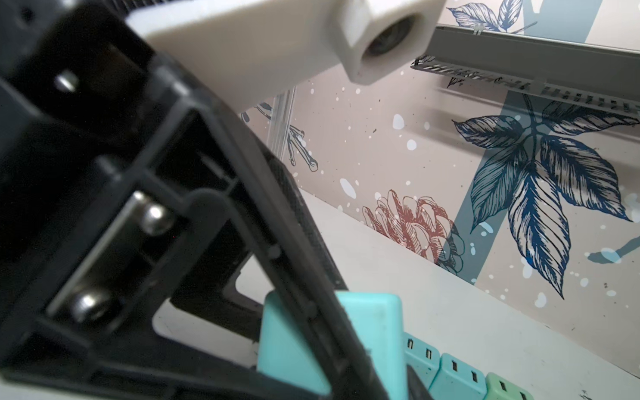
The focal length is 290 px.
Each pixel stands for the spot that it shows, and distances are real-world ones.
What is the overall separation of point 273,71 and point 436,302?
19.25 inches

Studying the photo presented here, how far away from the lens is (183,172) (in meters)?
0.06

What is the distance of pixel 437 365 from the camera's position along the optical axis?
25.3 centimetres

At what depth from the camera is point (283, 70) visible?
0.10 metres

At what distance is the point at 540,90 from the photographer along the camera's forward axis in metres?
0.40

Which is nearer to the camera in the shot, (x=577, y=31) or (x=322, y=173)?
(x=577, y=31)

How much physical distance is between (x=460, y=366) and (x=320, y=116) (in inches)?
26.86

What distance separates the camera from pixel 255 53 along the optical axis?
87 mm

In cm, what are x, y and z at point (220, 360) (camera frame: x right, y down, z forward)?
(-2.5, 3.7, 7.1)

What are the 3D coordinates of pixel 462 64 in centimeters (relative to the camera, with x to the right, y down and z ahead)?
(22.6, -20.0, 46.0)

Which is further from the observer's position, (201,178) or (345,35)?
(345,35)

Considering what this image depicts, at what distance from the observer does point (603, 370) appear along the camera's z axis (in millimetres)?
428

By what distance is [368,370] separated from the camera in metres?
0.07

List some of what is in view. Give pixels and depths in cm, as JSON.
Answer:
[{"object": "plug", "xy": [379, 335], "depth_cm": 8.1}]

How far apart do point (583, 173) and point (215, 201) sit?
0.65m

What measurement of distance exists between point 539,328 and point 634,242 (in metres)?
0.20

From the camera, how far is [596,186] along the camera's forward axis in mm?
487

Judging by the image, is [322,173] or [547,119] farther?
[322,173]
